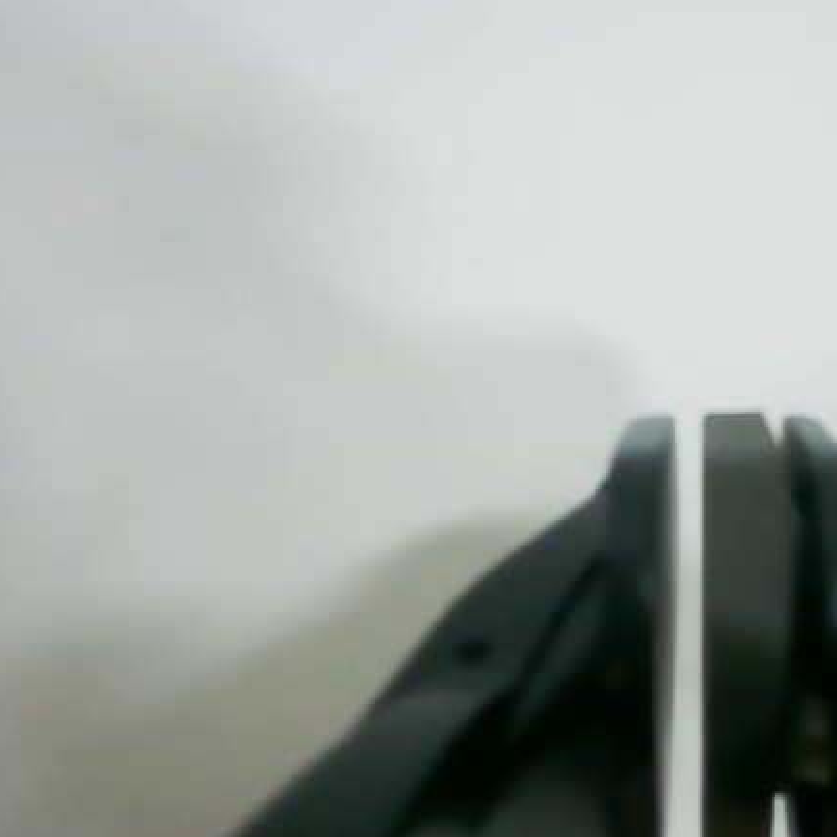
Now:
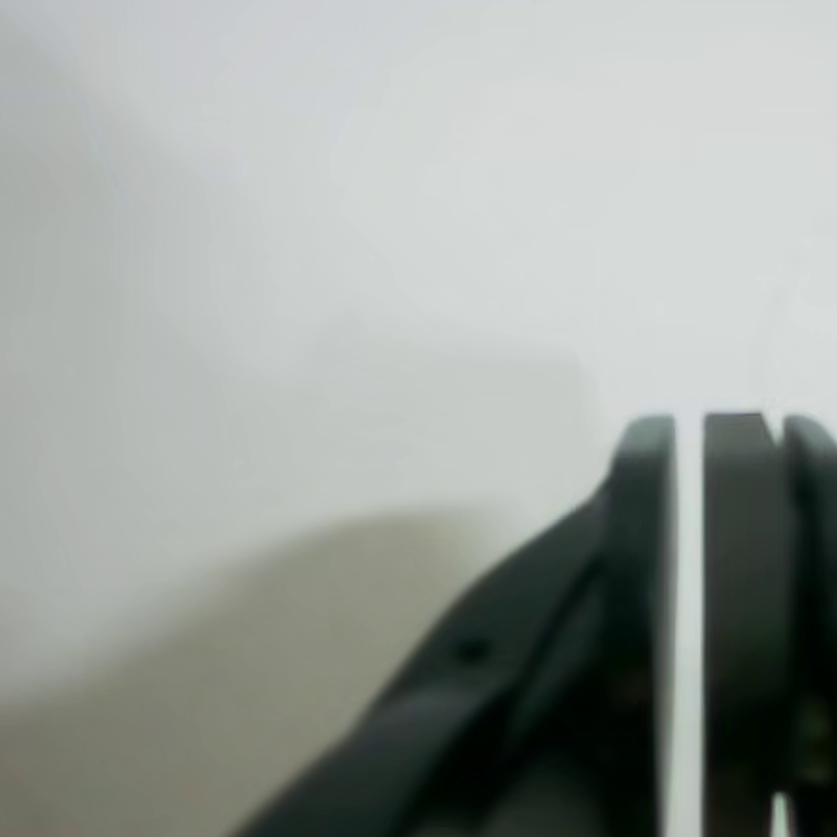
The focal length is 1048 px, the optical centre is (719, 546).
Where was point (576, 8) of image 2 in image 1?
[594, 304]
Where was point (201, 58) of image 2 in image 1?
[284, 373]
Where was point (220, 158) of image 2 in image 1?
[313, 458]
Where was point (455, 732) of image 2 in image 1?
on the gripper
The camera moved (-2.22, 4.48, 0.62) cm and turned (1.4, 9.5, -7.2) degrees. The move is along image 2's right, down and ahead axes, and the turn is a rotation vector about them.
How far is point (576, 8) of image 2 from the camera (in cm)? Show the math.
Match in image 1: (594, 304)
Lens distortion: small
Corrected for the turn = (594, 304) rotated by (-1.4, -9.5, 7.2) degrees = (445, 298)
Shift in y = 298 - 8 = 290 px
Pixels from centre = 298 - 546 = -248 px
Depth = (focal length · move down - pixels from centre · move ahead) / shift = (1048 · 4.48 - (-248) · 0.62) / 290 = (4695.04 - (-153.76)) / 290 = 4848.8 / 290 = 16.7 cm
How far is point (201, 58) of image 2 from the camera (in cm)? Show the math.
Match in image 1: (284, 373)
Lens distortion: small
Corrected for the turn = (284, 373) rotated by (-1.4, -9.5, 7.2) degrees = (93, 316)
Shift in y = 316 - 58 = 258 px
Pixels from centre = 316 - 546 = -230 px
Depth = (focal length · move down - pixels from centre · move ahead) / shift = (1048 · 4.48 - (-230) · 0.62) / 258 = (4695.04 - (-142.6)) / 258 = 4837.64 / 258 = 18.8 cm
